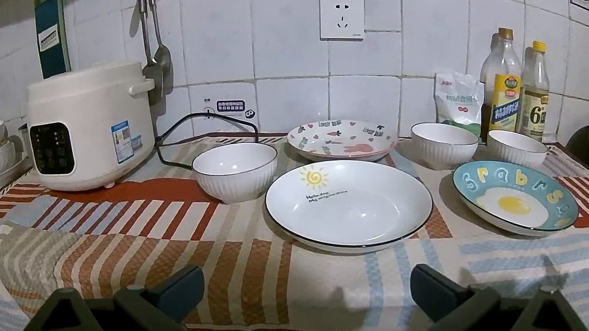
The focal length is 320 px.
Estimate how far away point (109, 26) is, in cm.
57.7
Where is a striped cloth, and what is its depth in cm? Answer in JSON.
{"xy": [274, 294], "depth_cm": 29.5}
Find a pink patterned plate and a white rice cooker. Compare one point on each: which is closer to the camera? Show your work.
Pink patterned plate: at (361, 140), depth ≈ 63.0 cm
White rice cooker: at (89, 119), depth ≈ 42.3 cm
Depths: 42.3 < 63.0
Answer: white rice cooker
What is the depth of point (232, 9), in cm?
57.1
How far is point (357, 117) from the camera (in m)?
0.671
